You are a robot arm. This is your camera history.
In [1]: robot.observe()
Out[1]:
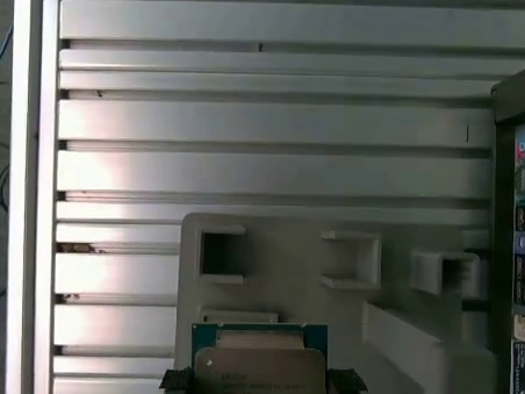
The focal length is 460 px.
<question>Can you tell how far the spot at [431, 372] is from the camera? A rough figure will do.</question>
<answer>220 mm</answer>
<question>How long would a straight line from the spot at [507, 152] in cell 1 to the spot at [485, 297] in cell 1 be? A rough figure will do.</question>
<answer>113 mm</answer>
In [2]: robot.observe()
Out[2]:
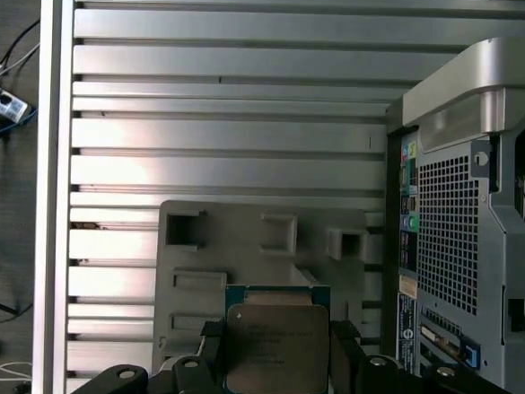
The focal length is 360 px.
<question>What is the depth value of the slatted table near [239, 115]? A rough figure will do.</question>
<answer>379 mm</answer>
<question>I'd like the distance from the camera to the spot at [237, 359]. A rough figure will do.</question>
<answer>142 mm</answer>
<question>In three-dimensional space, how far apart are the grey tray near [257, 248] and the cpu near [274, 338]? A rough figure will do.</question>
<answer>228 mm</answer>
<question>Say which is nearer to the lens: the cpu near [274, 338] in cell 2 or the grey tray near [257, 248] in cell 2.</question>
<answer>the cpu</answer>
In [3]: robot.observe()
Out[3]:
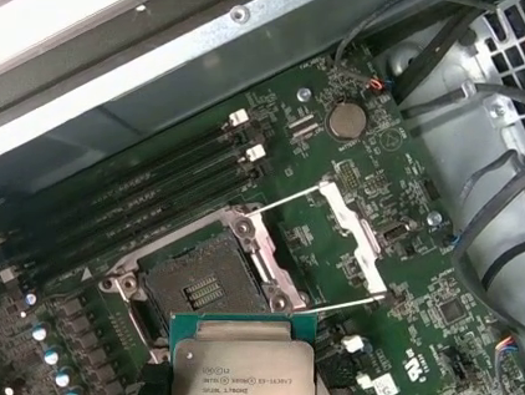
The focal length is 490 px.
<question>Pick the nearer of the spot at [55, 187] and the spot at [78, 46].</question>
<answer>the spot at [78, 46]</answer>
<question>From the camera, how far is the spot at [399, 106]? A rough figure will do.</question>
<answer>303 mm</answer>
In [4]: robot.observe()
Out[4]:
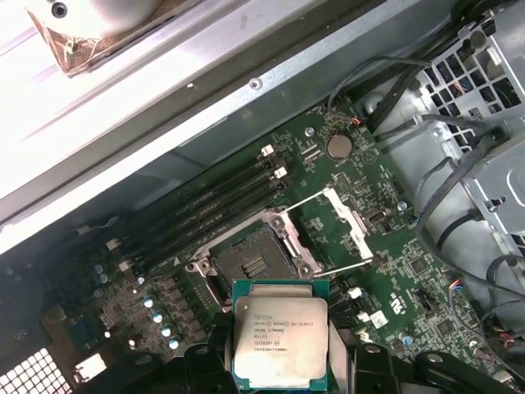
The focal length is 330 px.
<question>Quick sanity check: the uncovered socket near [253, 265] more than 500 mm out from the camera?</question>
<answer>no</answer>
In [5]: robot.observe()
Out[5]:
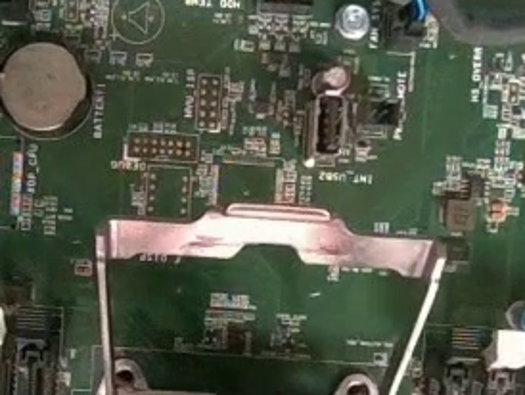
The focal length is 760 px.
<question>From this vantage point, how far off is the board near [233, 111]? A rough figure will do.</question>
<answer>187 mm</answer>
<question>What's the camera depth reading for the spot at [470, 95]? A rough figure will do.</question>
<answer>193 mm</answer>
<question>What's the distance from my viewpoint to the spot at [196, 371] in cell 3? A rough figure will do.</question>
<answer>145 mm</answer>
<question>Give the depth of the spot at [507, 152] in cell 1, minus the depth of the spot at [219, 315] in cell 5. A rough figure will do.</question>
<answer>169 mm</answer>
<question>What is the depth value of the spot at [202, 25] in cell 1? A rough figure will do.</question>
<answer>357 mm</answer>
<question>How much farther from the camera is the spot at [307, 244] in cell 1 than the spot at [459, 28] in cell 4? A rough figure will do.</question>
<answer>116 mm</answer>
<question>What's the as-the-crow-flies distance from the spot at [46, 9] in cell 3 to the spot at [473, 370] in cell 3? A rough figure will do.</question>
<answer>331 mm</answer>
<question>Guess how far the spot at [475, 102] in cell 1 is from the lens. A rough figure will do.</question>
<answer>374 mm</answer>
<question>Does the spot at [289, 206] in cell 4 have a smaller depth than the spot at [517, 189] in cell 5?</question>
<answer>no</answer>
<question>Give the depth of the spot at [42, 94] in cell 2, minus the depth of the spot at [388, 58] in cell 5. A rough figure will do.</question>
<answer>179 mm</answer>
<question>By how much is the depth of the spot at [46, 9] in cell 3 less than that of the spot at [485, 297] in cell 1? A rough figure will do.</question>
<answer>76 mm</answer>
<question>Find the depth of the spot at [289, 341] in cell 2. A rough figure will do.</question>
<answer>142 mm</answer>
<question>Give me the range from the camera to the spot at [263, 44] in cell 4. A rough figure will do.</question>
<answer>128 mm</answer>
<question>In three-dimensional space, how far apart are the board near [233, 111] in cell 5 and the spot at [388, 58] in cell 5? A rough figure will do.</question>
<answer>40 mm</answer>
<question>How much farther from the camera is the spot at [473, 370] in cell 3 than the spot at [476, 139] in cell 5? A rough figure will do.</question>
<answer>102 mm</answer>
